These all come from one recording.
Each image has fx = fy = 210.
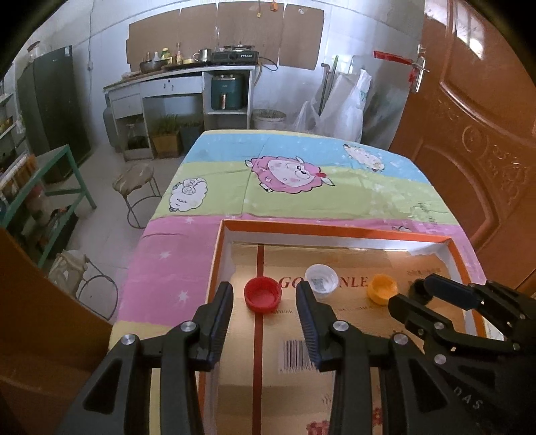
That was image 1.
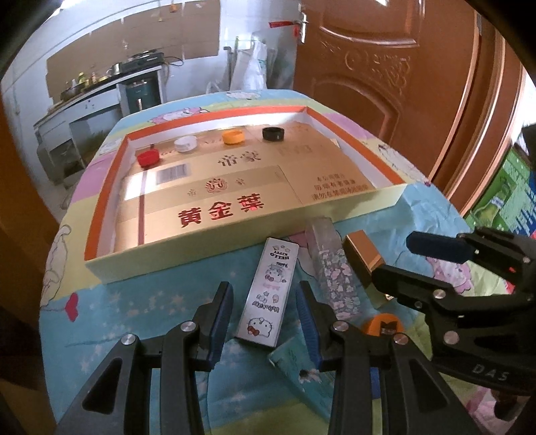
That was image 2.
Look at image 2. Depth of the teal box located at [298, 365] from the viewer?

approx. 9.8 cm

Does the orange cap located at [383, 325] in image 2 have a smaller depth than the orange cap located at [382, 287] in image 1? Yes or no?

yes

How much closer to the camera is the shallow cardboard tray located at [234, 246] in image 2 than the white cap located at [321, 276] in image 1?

2.5 cm

